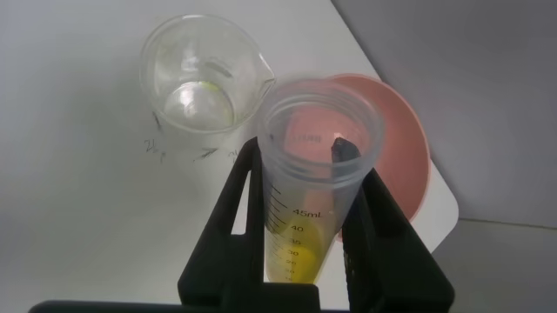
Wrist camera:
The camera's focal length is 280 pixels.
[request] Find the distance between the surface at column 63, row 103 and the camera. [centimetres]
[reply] approximately 24.4 centimetres
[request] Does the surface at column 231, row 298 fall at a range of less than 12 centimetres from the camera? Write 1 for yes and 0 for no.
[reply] 1
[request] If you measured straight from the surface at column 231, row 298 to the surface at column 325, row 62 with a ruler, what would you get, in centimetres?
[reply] approximately 31.3 centimetres
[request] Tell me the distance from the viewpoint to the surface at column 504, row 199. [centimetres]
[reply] approximately 31.5 centimetres
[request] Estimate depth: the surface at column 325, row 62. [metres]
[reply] approximately 0.331 metres
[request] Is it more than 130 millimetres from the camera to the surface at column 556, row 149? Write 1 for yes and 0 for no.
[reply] 1
